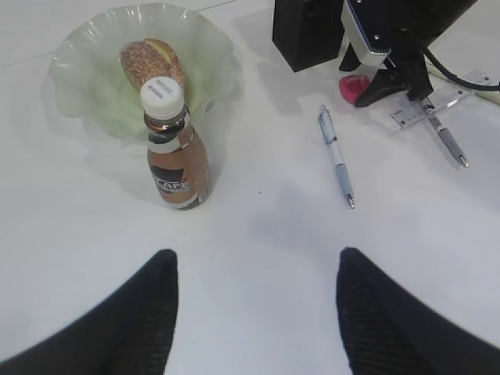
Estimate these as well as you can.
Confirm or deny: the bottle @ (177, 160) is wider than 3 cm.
Yes
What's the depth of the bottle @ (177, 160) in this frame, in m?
0.346 m
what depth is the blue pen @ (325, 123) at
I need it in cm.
48.1 cm
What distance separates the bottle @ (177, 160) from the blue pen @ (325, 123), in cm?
21.5 cm
